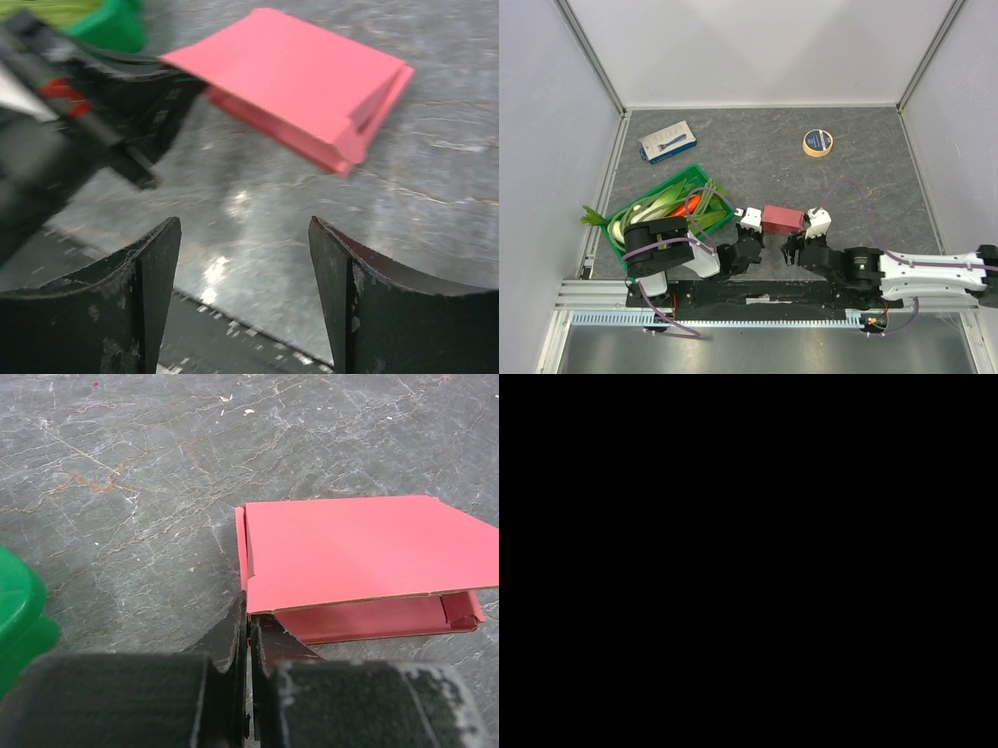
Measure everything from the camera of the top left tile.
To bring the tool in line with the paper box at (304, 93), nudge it right.
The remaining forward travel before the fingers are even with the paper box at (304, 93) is 6.9 cm.
